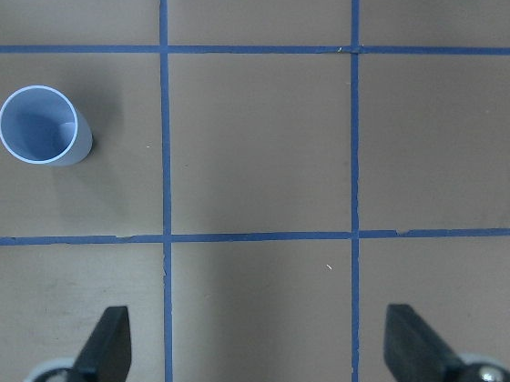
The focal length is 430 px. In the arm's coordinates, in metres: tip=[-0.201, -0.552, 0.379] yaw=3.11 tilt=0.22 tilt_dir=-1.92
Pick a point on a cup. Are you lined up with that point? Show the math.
Cup: at (43, 131)
Where the gripper would land: (221, 245)
Gap right in the image ≈ -0.212 m
Gap up in the image ≈ 0.140 m
Image right, in the arm's axes = (cos(yaw), sin(yaw)) = (cos(3.11), sin(3.11)) = (-1.000, 0.032)
Image up, in the arm's axes = (-sin(yaw), cos(yaw)) = (-0.032, -1.000)
Move = gap right · image right + gap up · image up = -0.212 · (-1.000, 0.032) + 0.140 · (-0.032, -1.000) = (0.208, -0.147) m
Target = tip + move = (-0.201, -0.552) + (0.208, -0.147) = (0.007, -0.699) m
Distance to move = √(0.208² + (-0.147)²) = 0.255 m
Lined up (within 0.02 m)? 0.255 ≥ 0.02, so no
